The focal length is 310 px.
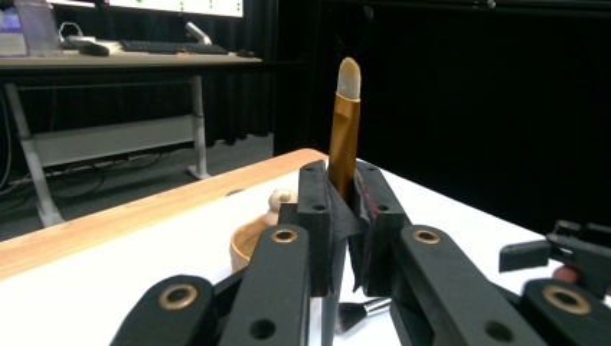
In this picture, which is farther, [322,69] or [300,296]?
[322,69]

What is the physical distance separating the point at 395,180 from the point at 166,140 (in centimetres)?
146.6

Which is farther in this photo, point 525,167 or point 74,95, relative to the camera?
point 74,95

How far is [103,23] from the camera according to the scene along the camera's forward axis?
60.33 inches

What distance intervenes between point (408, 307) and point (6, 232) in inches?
73.27

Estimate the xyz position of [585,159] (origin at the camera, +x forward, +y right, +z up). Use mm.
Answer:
(884, 797, 41)

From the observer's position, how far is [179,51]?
4.337ft

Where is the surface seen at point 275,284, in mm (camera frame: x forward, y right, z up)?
(55, -5, -20)

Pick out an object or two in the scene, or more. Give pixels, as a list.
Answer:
- slim gold-handled brush (343, 126)

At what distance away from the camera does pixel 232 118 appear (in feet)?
7.56

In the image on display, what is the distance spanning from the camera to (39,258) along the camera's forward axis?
0.34 meters

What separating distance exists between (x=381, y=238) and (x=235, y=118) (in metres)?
2.34

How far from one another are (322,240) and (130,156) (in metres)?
2.25

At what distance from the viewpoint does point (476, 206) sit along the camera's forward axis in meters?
1.16

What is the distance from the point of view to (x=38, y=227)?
140.2 cm

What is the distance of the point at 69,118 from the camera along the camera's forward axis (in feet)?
4.53

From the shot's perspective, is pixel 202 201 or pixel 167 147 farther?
pixel 167 147

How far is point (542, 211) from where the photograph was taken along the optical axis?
39.53 inches
